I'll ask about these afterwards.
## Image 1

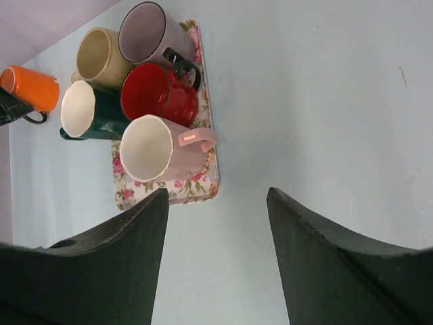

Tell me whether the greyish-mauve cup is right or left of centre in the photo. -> left
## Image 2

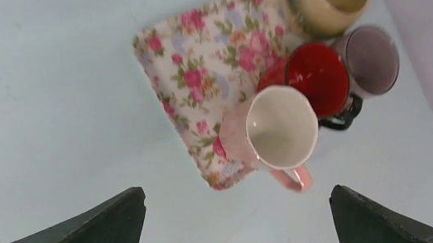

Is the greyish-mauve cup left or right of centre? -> right
